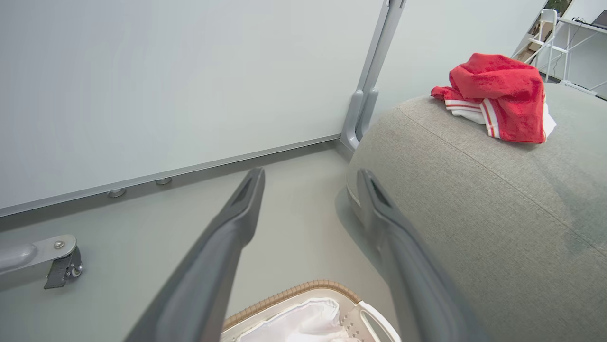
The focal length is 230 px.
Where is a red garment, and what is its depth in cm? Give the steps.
Position in the image: (496, 82)
Edges: (485, 124), (507, 57)
Size in the image = sqrt((507 - 485)^2 + (124 - 57)^2) = 71 px
Actual size ≈ 10.0 cm
Distance = focal length * actual size / size in the image = 230 * 10.0 / 71 = 32.4 cm
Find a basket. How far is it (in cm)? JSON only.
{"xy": [319, 289], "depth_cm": 33.3}
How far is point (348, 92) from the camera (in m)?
0.70
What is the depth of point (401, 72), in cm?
76.4
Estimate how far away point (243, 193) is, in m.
0.09
